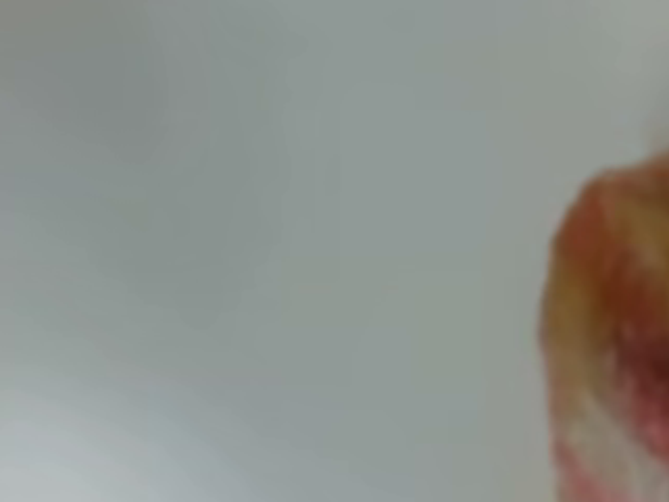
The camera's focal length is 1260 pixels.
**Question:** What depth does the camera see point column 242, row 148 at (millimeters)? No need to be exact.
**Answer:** About 203 millimeters.

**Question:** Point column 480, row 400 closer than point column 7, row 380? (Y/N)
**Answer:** Y.

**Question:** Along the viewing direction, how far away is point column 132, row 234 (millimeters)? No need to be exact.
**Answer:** About 209 millimeters.

